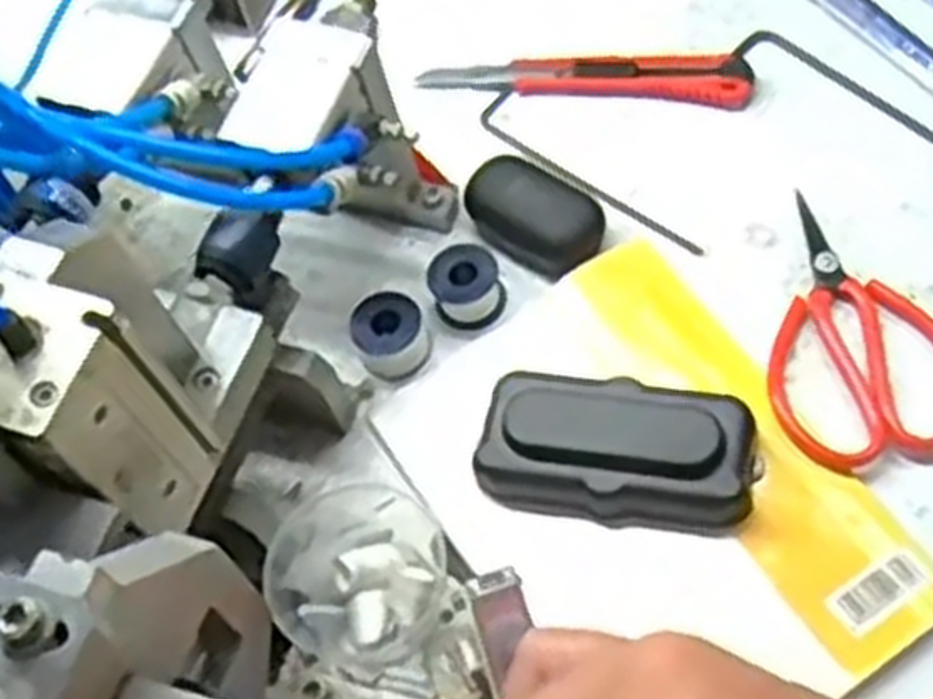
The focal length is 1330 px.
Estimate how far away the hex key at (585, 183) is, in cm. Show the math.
Endpoints: (497, 94), (697, 256)
Physical span ≈ 11.5 cm
Span in pixels = sqrt((697 - 497)^2 + (256 - 94)^2) = 257 px
Depth = focal length * physical span / span in pixels = 1330 * 11.5 / 257 = 59.5 cm
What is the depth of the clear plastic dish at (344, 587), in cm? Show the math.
Endpoints: (364, 482), (365, 670)
Physical span ≈ 7.1 cm
Span in pixels = sqrt((365 - 364)^2 + (670 - 482)^2) = 188 px
Depth = focal length * physical span / span in pixels = 1330 * 7.1 / 188 = 50.2 cm
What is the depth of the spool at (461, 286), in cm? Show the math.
Endpoints: (465, 243), (465, 330)
Physical span ≈ 3.6 cm
Span in pixels = 330 - 243 = 87 px
Depth = focal length * physical span / span in pixels = 1330 * 3.6 / 87 = 55.0 cm
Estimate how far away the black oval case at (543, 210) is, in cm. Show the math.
Endpoints: (469, 179), (598, 252)
Physical span ≈ 6.4 cm
Span in pixels = sqrt((598 - 469)^2 + (252 - 179)^2) = 148 px
Depth = focal length * physical span / span in pixels = 1330 * 6.4 / 148 = 57.5 cm
